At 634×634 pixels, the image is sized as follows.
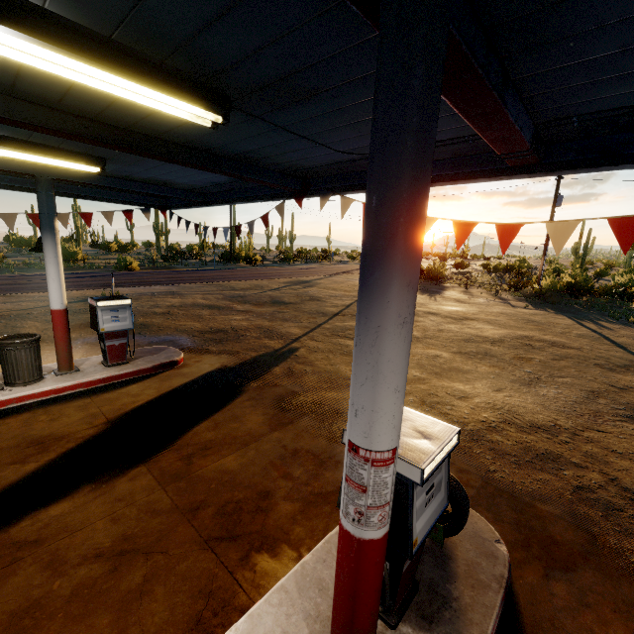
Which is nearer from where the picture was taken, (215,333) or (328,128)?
(328,128)

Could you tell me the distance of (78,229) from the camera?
149 ft

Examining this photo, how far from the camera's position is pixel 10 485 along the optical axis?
12.8 feet

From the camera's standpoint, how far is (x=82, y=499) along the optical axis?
12.3 feet

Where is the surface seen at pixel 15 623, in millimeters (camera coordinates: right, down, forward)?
(-2477, 2518, 2604)

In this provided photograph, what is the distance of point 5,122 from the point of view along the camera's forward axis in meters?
3.12

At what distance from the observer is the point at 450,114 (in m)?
2.87

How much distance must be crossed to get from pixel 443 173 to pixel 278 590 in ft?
16.1

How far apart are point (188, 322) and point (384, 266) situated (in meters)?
11.5

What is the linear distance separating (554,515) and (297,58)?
5.50 m

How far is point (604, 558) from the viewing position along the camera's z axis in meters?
3.39

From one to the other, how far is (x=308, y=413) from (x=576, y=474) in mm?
4240

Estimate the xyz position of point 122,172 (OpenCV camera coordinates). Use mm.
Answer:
(-3807, -2819, 6199)

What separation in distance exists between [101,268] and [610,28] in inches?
1199

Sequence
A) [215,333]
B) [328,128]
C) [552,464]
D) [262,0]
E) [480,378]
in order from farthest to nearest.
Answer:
[215,333] → [480,378] → [552,464] → [328,128] → [262,0]

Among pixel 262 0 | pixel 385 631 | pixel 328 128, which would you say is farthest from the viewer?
pixel 328 128

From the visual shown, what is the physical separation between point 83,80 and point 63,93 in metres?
1.04

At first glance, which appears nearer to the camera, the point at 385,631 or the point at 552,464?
the point at 385,631

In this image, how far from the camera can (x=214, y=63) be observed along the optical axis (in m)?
2.27

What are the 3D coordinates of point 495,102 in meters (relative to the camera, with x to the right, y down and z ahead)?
(1.23, -1.48, 2.19)

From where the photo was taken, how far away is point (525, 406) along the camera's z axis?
671cm

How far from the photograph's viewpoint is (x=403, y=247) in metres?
1.35

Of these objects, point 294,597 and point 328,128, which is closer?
point 294,597
